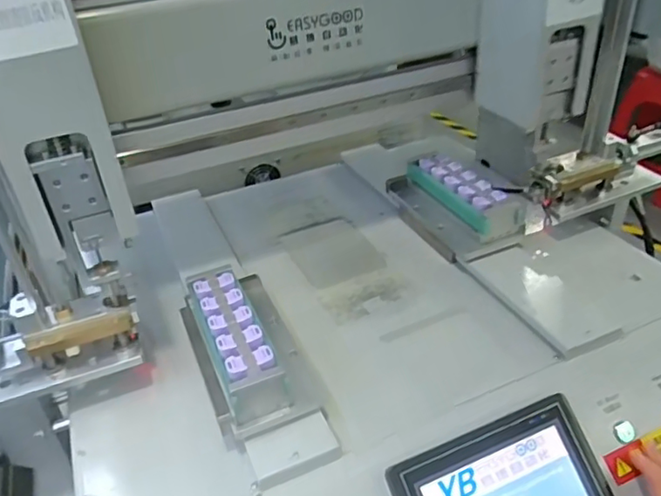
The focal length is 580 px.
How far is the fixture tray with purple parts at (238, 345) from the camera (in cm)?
59.2
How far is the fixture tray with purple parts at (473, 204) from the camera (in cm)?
80.7
